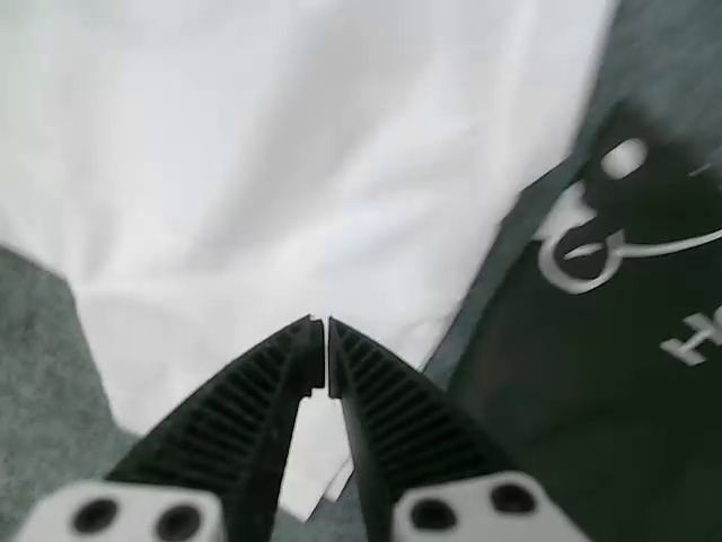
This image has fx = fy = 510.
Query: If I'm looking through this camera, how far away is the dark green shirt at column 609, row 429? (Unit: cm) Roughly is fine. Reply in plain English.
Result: About 21 cm from the camera.
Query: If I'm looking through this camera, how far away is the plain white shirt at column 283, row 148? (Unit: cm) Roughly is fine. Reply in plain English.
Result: About 19 cm from the camera.
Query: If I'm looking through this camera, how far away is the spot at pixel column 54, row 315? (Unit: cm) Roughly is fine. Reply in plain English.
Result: About 20 cm from the camera.
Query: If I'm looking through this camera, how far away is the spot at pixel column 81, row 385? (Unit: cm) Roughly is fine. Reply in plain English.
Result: About 21 cm from the camera.
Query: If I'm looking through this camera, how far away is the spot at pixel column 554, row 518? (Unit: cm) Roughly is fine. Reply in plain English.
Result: About 7 cm from the camera.
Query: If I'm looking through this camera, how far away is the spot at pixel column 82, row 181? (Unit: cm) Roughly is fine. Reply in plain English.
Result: About 19 cm from the camera.
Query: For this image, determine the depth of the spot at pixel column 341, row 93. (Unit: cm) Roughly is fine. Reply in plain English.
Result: The camera is 19 cm from the spot at pixel column 341, row 93.
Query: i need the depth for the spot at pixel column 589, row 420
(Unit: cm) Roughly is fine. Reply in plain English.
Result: Looks like 21 cm.
